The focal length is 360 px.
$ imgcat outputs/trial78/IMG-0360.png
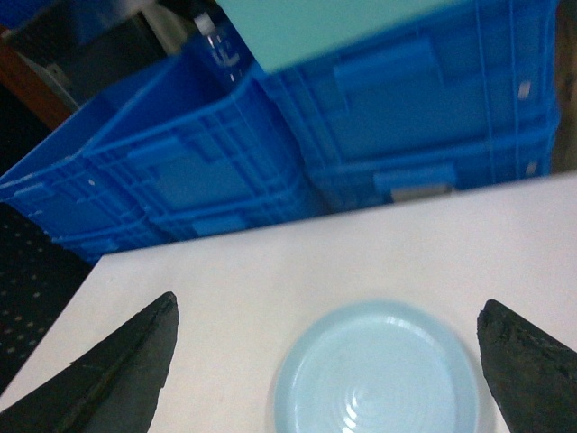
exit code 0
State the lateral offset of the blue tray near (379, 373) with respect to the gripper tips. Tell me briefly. It's 7.1 cm to the right.
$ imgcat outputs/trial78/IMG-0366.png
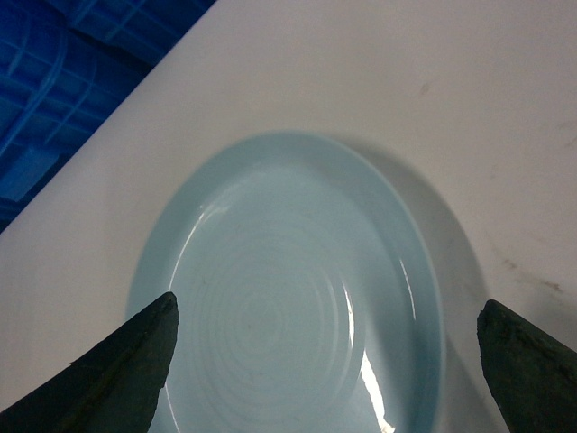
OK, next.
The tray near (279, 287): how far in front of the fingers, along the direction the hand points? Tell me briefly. About 6.3 cm.
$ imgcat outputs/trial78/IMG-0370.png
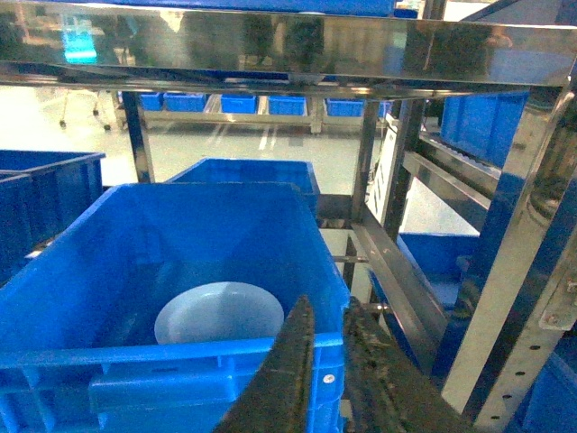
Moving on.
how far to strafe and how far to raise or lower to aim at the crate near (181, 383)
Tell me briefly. Translate 9.5 cm to the left and 16.9 cm down.
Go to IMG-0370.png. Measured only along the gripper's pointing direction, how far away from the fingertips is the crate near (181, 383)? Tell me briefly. Roughly 9.6 cm.
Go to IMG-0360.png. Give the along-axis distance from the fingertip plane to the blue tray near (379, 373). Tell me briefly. 15.5 cm forward.
